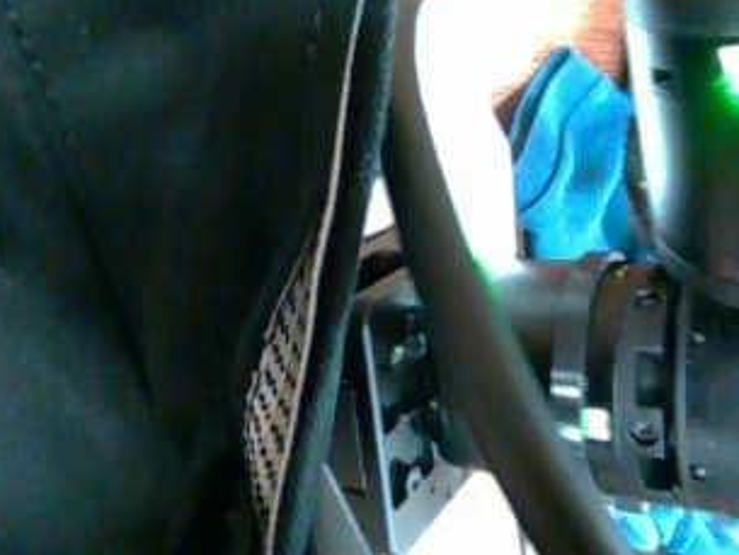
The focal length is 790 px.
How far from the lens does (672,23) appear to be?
12.4 centimetres

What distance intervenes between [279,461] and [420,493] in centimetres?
12.2

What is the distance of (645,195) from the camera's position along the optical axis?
6.07 inches

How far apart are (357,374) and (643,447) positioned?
6.1 cm

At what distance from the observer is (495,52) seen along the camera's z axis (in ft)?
1.231

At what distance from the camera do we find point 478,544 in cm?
42.3

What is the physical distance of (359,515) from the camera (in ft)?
0.606

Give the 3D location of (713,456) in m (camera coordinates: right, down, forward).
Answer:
(0.067, 0.035, 0.166)

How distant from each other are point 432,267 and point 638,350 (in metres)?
0.089

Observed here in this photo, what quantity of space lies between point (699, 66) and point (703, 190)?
2.3cm

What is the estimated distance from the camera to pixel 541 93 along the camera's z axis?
37.9 cm

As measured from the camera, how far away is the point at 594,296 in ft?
0.587

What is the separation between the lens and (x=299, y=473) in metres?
0.079

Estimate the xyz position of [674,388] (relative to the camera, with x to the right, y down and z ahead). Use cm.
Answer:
(6.0, 2.2, 16.7)

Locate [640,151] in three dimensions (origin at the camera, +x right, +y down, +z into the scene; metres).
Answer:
(0.050, -0.024, 0.151)

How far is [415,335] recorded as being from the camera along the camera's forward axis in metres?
0.193
